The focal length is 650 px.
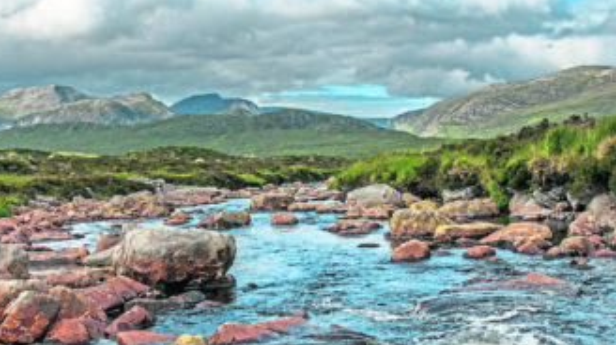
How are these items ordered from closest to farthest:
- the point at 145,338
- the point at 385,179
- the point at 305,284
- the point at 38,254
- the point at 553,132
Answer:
1. the point at 145,338
2. the point at 305,284
3. the point at 38,254
4. the point at 553,132
5. the point at 385,179

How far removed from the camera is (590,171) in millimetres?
31383

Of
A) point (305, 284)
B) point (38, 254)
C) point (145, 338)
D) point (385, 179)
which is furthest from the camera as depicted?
point (385, 179)

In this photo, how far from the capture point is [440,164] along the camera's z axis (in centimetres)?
4957

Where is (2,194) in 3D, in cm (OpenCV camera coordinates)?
(-2448, 175, 5022)

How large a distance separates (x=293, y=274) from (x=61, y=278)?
7.28 m

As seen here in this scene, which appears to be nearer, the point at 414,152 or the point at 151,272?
the point at 151,272

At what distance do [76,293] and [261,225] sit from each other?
24.4 meters

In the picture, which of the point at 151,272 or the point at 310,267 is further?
the point at 310,267

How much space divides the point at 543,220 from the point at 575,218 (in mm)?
1729

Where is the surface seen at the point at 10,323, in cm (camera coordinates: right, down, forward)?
(-602, 306, 1268)

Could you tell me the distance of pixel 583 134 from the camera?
35564mm

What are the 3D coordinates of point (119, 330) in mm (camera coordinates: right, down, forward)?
(-3965, 3332, 13381)

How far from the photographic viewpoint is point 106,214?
4653cm

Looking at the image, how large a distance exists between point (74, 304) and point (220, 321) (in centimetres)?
332

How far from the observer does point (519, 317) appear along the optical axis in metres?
14.4

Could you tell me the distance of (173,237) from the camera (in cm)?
1858

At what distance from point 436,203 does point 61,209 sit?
2835 centimetres

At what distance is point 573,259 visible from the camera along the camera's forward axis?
70.9ft

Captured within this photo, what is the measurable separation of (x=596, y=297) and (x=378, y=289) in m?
5.26

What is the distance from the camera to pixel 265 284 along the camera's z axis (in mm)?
19602

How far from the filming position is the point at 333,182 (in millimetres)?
73085

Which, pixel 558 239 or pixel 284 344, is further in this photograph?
pixel 558 239
